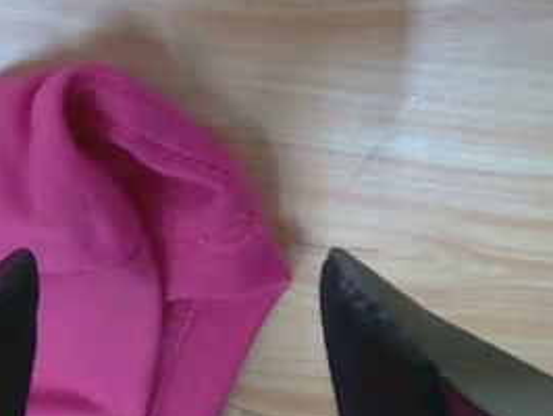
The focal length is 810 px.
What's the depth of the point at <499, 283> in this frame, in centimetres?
21.3 cm.
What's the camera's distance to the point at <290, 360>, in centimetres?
22.7 cm.
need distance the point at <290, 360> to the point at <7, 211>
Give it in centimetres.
9.3 cm.
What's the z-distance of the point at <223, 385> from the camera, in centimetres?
22.7 cm.
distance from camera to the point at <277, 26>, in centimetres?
17.8 cm.
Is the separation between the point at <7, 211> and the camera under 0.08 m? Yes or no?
No.
